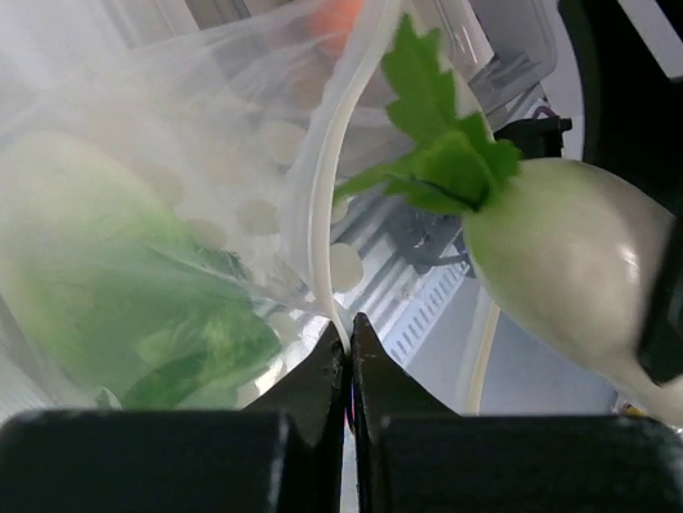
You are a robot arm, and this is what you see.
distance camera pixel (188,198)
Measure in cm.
around 37.0 centimeters
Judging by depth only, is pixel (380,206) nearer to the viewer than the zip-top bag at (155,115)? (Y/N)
N
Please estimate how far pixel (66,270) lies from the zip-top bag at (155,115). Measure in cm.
around 12.4 centimeters
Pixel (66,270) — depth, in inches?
around 12.3 inches
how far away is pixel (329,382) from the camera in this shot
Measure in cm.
around 9.5 centimeters
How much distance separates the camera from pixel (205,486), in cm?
around 3.2 centimeters
